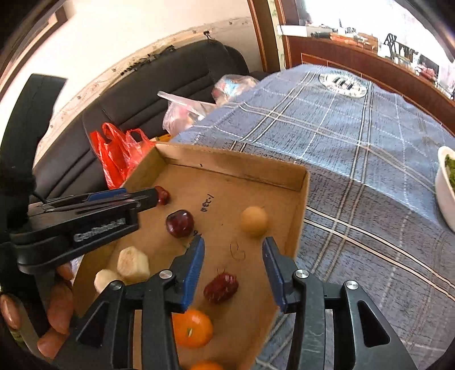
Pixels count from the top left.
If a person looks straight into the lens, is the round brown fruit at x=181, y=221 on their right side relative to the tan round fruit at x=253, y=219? yes
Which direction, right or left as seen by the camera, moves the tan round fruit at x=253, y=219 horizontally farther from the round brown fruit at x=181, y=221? right
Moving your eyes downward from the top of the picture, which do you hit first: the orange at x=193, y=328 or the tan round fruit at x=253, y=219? the tan round fruit
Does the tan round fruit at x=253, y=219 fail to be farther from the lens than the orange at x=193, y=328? no
